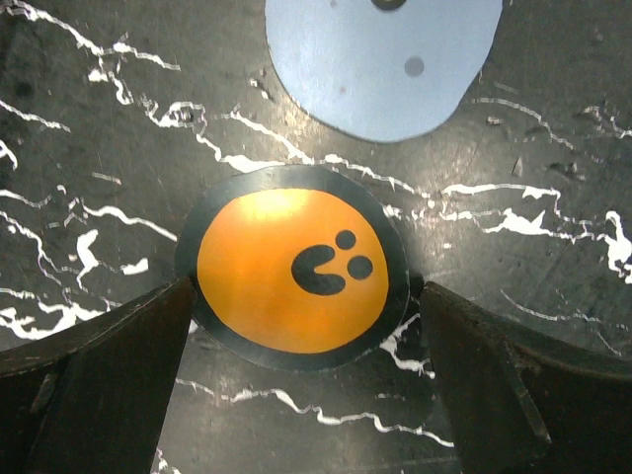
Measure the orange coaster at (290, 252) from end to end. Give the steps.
Actual span ≈ 8.4 cm
Opposite edges: (196, 307), (394, 227)
Apparent span = √((394 − 196)² + (307 − 227)²) = 214 px
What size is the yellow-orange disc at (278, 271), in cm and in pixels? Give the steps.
Actual span ≈ 7.4 cm
Opposite edges: (197, 271), (387, 271)
Apparent span = 387 − 197 = 190 px
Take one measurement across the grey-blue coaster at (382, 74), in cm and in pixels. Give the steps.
Actual span ≈ 7.3 cm
Opposite edges: (276, 71), (478, 71)
Apparent span = 478 − 276 = 202 px
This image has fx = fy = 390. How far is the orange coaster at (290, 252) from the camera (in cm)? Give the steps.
Depth = focal length × actual span ÷ apparent span = 390 × 8.4 ÷ 214 = 15.3 cm
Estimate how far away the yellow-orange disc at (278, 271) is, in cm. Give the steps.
Depth = focal length × actual span ÷ apparent span = 390 × 7.4 ÷ 190 = 15.2 cm
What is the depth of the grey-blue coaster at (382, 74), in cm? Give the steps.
Depth = focal length × actual span ÷ apparent span = 390 × 7.3 ÷ 202 = 14.1 cm
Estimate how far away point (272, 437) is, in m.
0.163
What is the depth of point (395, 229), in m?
0.148
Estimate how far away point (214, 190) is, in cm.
14.8
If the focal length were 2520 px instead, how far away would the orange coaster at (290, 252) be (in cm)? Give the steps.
Depth = focal length × actual span ÷ apparent span = 2520 × 8.4 ÷ 214 = 98.9 cm
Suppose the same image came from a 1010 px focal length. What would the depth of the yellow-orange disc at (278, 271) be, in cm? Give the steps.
Depth = focal length × actual span ÷ apparent span = 1010 × 7.4 ÷ 190 = 39.3 cm
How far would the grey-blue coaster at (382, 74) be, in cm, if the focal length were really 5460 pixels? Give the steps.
Depth = focal length × actual span ÷ apparent span = 5460 × 7.3 ÷ 202 = 197.3 cm
